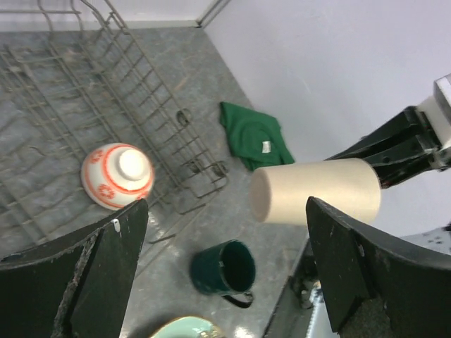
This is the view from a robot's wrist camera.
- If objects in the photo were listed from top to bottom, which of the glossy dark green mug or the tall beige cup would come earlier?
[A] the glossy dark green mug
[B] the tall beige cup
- B
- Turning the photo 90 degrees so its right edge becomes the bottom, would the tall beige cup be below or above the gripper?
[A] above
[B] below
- B
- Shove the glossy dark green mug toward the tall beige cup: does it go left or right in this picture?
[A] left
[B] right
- B
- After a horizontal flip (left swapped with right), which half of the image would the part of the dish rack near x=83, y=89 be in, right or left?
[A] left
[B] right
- B
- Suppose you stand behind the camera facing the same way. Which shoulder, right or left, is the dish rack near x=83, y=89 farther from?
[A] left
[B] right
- B
